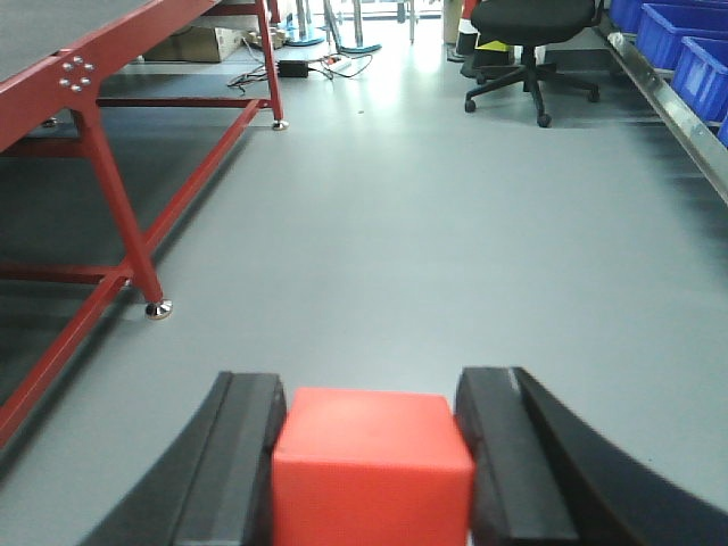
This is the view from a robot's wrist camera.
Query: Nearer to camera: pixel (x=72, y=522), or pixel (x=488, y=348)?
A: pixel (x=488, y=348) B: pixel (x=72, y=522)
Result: B
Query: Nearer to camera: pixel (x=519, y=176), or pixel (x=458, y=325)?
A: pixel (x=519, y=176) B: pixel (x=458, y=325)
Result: B
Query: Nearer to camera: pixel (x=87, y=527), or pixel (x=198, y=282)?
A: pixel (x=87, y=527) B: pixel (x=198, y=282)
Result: A
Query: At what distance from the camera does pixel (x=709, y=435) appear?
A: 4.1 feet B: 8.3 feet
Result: A
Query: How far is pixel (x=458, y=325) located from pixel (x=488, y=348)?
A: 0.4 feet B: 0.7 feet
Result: A
